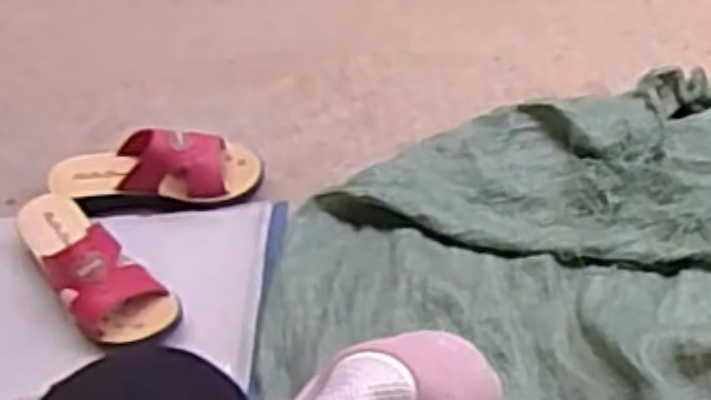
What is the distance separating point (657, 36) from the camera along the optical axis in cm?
130.3

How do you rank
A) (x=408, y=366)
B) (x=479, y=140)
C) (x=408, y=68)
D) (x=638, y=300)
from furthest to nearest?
(x=408, y=68)
(x=479, y=140)
(x=638, y=300)
(x=408, y=366)

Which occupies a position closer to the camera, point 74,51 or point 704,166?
point 704,166

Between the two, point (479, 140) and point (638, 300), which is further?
point (479, 140)

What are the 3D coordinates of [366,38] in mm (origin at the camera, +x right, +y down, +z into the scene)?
(14, -201, 1335)

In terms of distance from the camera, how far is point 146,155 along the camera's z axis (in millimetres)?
1148

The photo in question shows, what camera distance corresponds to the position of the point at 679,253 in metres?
1.053

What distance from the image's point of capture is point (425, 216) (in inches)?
44.08

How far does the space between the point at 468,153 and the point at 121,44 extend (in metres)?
0.481

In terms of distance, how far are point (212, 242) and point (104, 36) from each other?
0.388 meters

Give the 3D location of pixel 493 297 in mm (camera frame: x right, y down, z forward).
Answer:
(137, 96, 1059)

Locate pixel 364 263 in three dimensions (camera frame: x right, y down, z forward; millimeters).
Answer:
(10, 64, 1086)

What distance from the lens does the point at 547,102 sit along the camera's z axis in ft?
3.846

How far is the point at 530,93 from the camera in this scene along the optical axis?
1.242m

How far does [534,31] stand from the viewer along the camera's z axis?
1.305 m

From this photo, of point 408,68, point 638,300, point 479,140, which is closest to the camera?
point 638,300

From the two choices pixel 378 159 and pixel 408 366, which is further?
pixel 378 159

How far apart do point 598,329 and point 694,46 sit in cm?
45.9

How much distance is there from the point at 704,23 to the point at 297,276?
0.629 m

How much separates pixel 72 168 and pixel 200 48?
9.77 inches

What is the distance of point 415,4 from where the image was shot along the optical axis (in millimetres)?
1374

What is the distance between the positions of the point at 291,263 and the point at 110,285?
0.568 ft

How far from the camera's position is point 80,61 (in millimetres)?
1349
